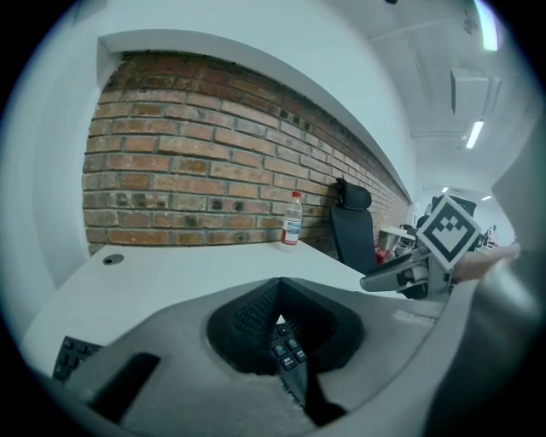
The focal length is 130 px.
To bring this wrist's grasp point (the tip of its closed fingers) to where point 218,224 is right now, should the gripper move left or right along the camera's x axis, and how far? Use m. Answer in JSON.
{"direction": "left", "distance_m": 0.210}

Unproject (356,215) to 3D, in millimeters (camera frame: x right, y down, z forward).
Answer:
(453, -11, 659)

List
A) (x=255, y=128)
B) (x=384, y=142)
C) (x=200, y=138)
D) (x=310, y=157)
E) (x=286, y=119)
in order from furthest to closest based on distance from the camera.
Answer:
(x=384, y=142) > (x=310, y=157) > (x=286, y=119) > (x=255, y=128) > (x=200, y=138)

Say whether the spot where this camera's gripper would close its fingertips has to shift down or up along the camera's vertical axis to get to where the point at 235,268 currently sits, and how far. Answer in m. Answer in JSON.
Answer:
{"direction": "down", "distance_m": 0.086}

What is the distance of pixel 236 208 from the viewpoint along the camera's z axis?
1.497 ft

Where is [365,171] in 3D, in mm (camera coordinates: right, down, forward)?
(739, -383, 904)

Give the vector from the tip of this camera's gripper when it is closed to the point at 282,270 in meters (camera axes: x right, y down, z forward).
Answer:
(0.012, 0.100, 0.248)

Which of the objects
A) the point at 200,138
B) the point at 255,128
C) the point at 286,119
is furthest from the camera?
the point at 286,119

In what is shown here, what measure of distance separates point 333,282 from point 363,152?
1.020 metres

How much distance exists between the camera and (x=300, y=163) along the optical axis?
0.560m

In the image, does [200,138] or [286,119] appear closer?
[200,138]

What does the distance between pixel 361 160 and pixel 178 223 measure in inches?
46.54

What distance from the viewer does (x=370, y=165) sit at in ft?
3.087

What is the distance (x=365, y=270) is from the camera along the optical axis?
587mm

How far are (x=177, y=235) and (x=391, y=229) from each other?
229.1 centimetres

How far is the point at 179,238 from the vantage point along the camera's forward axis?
1.219 feet

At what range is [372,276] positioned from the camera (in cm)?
16.1

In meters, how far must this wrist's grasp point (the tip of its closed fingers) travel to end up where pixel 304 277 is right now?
0.258

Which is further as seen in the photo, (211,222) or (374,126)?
(374,126)

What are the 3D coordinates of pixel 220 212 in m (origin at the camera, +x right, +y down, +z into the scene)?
(-0.193, -0.019, 0.429)

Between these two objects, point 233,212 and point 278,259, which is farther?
point 233,212

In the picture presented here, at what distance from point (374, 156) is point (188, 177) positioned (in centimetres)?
135.5

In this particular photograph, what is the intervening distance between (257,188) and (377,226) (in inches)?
59.41

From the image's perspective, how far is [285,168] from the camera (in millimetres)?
527

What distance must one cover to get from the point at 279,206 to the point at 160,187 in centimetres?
44.0

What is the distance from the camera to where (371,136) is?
618 millimetres

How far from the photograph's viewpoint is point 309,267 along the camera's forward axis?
388 millimetres
